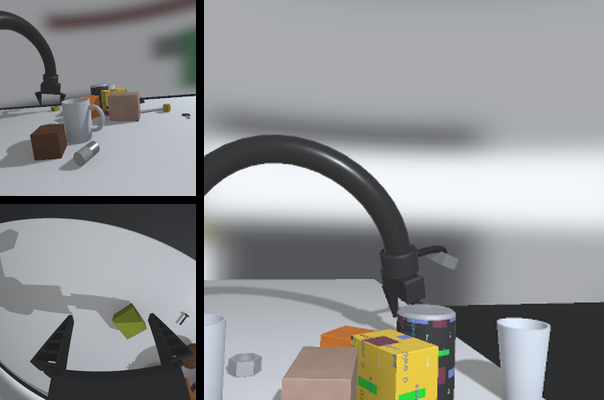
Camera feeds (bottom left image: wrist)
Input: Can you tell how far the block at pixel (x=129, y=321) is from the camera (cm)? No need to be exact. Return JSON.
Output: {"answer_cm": 13}
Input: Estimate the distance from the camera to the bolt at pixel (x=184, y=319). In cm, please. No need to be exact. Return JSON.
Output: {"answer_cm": 12}
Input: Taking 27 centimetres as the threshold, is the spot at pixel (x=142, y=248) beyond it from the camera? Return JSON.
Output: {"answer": false}
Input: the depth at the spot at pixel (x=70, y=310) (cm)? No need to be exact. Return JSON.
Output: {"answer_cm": 16}
